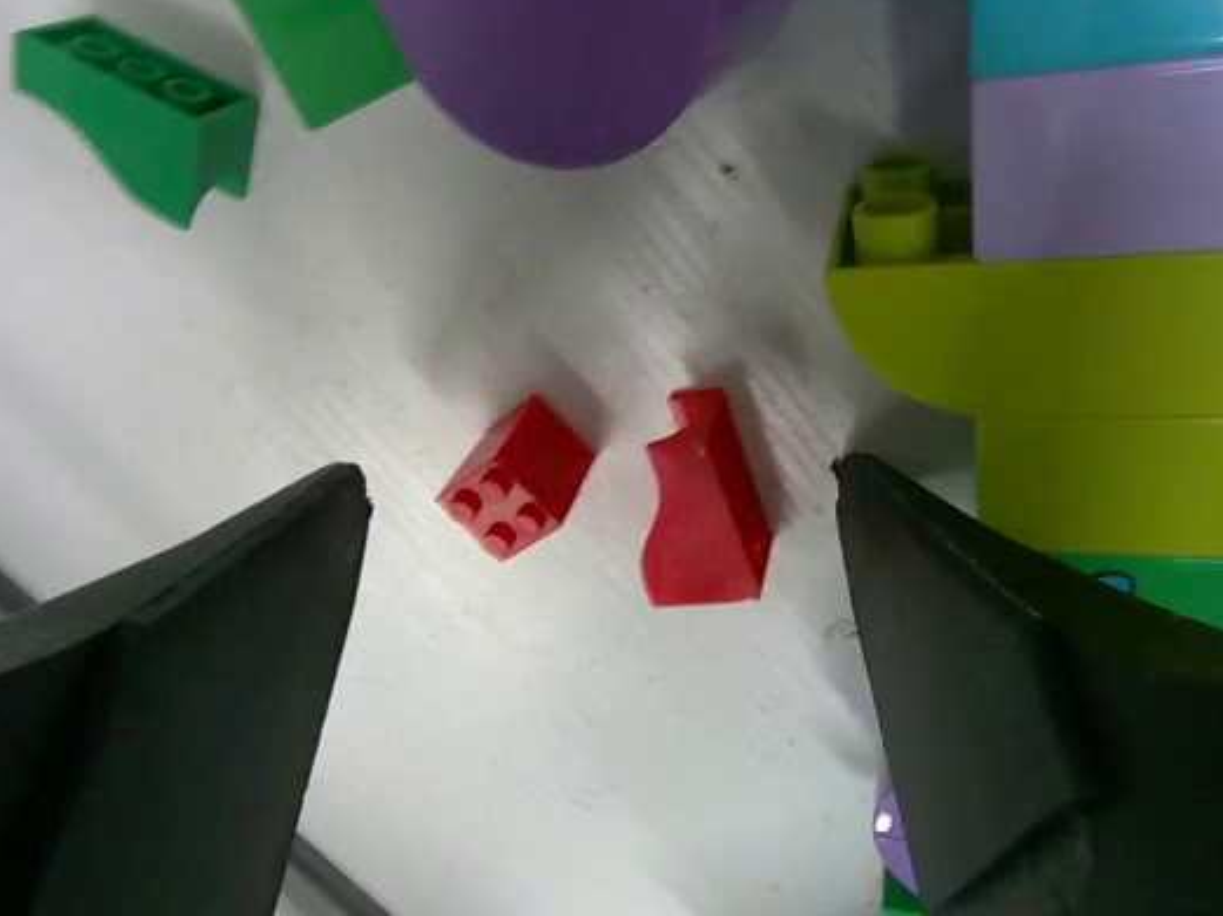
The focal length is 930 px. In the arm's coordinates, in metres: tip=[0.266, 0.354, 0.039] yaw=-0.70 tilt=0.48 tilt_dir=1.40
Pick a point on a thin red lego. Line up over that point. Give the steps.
Thin red lego: pixel (710, 534)
Spot straight below the gripper: (621, 440)
Offset right in the picture: about 0.018 m
Offset up in the picture: about -0.007 m
Picture right, in the arm's axes = (cos(yaw), sin(yaw)) = (cos(-0.70), sin(-0.70)) = (0.765, -0.644)
Picture up, in the arm's axes = (-sin(yaw), cos(yaw)) = (0.644, 0.765)
Move = offset right * picture right + offset up * picture up = 0.018 * (0.765, -0.644) + (-0.007) * (0.644, 0.765) = (0.009, -0.017) m
New position = tip + move = (0.266, 0.354) + (0.009, -0.017) = (0.275, 0.337) m
Distance to move = sqrt(0.009^2 + (-0.017)^2) = 0.019 m
Lined up already (within 0.02 m)? 0.019 < 0.02, so yes
